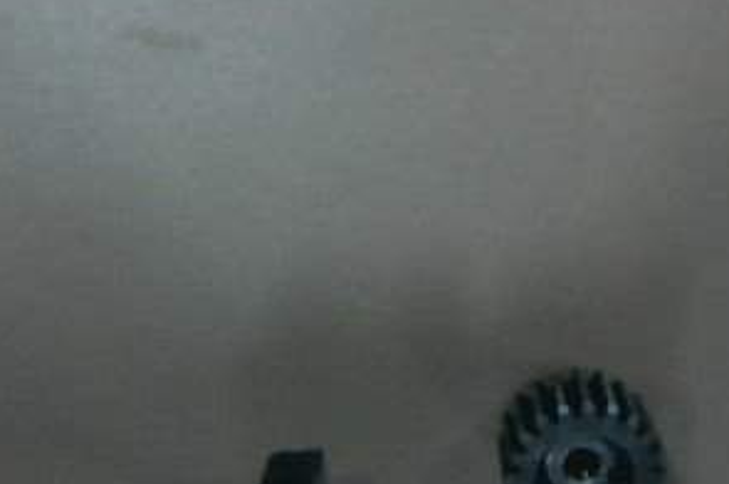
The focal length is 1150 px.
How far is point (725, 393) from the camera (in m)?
0.161
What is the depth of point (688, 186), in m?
0.156
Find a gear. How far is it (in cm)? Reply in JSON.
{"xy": [579, 440], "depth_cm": 15.6}
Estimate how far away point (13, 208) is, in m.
0.155
